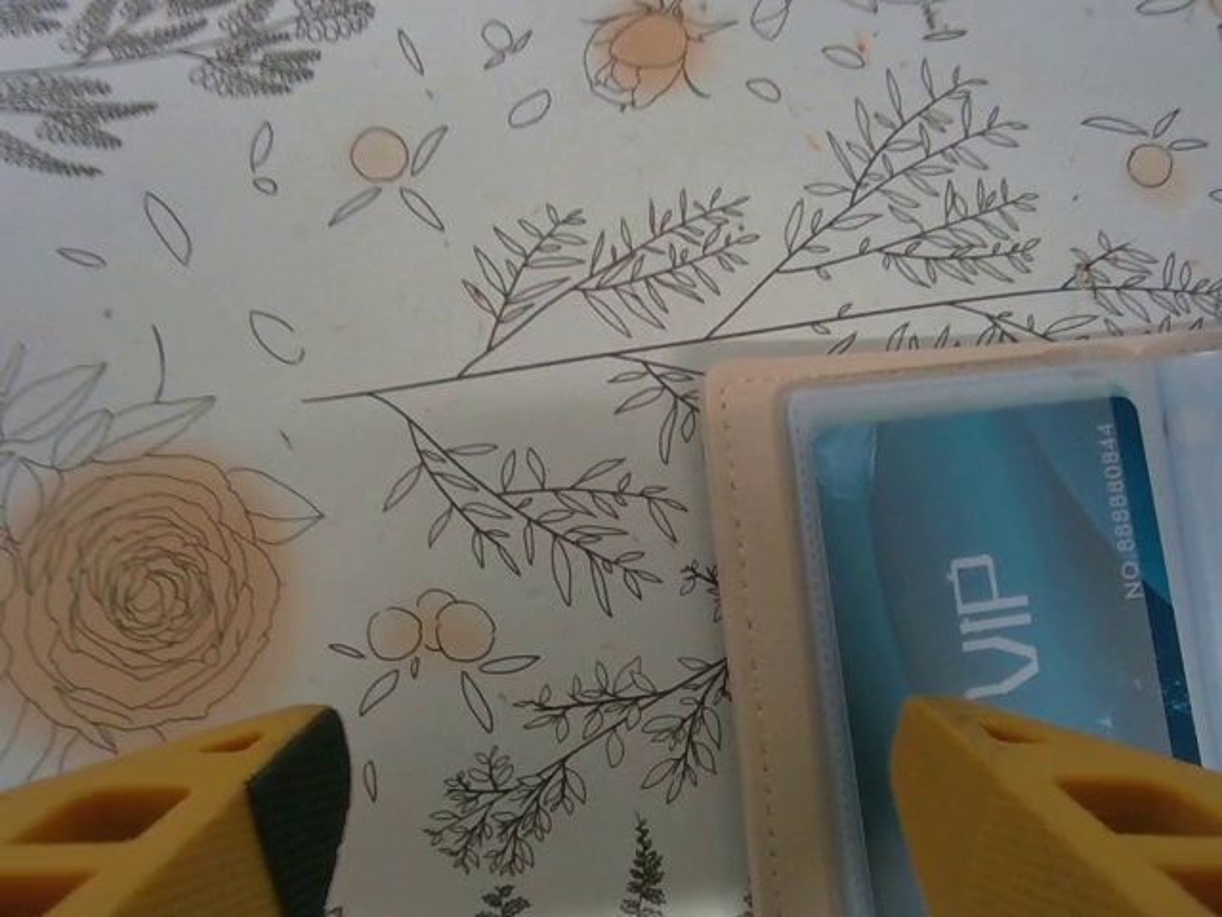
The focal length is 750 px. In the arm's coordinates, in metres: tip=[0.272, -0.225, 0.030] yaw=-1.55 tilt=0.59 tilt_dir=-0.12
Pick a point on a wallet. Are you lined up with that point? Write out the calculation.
Wallet: pixel (755, 631)
Where the gripper would land: (606, 706)
Error right in the picture ≈ 0.023 m
Error up in the picture ≈ 0.011 m
Picture right, in the arm's axes = (cos(yaw), sin(yaw)) = (cos(-1.55), sin(-1.55)) = (0.021, -1.000)
Picture up, in the arm's axes = (-sin(yaw), cos(yaw)) = (1.000, 0.021)
Move = error right · picture right + error up · picture up = 0.023 · (0.021, -1.000) + 0.011 · (1.000, 0.021) = (0.011, -0.023) m
Goal = tip + move = (0.272, -0.225) + (0.011, -0.023) = (0.283, -0.248) m
Distance to move = √(0.011² + (-0.023)²) = 0.025 m
Lined up (within 0.02 m)? 0.025 ≥ 0.02, so no
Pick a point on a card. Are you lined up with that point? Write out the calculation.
Card: pixel (993, 574)
Where the gripper would land: (606, 706)
Error right in the picture ≈ 0.058 m
Error up in the picture ≈ 0.019 m
Picture right, in the arm's axes = (cos(yaw), sin(yaw)) = (cos(-1.55), sin(-1.55)) = (0.021, -1.000)
Picture up, in the arm's axes = (-sin(yaw), cos(yaw)) = (1.000, 0.021)
Move = error right · picture right + error up · picture up = 0.058 · (0.021, -1.000) + 0.019 · (1.000, 0.021) = (0.020, -0.058) m
Goal = tip + move = (0.272, -0.225) + (0.020, -0.058) = (0.292, -0.283) m
Distance to move = √(0.020² + (-0.058)²) = 0.061 m
Lined up (within 0.02 m)? 0.061 ≥ 0.02, so no
